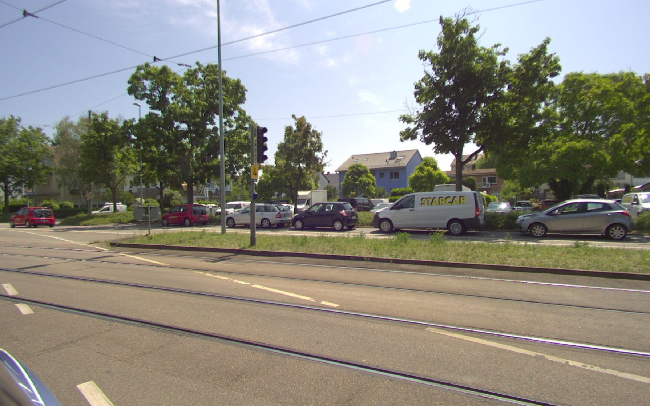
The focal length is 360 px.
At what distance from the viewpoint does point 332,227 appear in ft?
62.4

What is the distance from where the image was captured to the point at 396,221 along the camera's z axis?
17237mm

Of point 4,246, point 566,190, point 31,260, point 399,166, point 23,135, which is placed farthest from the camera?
point 399,166

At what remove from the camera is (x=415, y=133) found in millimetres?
18731

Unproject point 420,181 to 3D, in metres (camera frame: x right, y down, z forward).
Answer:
(11.13, -2.47, 42.77)

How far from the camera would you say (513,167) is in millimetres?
36803

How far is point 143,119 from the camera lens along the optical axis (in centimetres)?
2911

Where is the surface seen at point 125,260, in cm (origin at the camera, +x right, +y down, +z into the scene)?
(-551, 154, 988)

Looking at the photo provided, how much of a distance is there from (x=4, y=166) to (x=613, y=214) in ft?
172

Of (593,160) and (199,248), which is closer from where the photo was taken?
(199,248)

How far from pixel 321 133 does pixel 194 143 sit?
10982 mm

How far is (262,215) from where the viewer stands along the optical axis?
69.9ft

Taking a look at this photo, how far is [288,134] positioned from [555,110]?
29261mm

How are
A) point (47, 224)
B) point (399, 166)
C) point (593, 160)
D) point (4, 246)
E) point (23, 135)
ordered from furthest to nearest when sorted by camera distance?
point (399, 166) > point (23, 135) > point (593, 160) > point (47, 224) > point (4, 246)

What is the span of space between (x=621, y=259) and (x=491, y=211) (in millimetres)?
11491

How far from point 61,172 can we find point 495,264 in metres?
54.6

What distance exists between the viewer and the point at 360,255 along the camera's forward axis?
29.8ft

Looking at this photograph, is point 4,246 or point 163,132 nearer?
point 4,246

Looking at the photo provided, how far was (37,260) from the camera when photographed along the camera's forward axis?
1007 centimetres

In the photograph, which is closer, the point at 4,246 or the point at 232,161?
the point at 4,246

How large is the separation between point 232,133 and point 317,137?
787 cm

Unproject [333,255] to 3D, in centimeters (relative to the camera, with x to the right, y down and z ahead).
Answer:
(22, 129, 925)

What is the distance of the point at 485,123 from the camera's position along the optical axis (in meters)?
17.5
